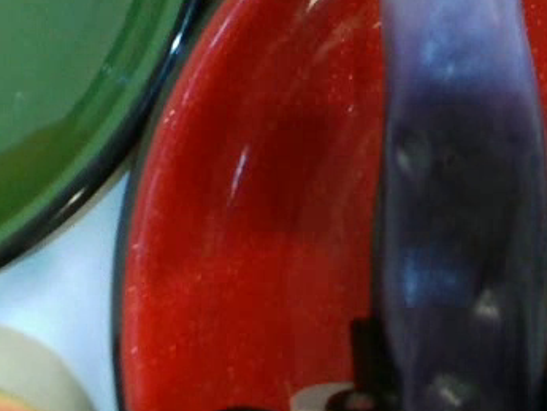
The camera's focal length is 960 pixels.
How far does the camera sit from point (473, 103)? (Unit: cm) 15.1 cm
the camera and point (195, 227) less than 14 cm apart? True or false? false
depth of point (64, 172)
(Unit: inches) 8.6 in
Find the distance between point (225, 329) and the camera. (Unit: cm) 23.0 cm
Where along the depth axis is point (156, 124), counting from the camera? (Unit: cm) 20.5 cm
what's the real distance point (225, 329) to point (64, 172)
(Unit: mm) 53 mm
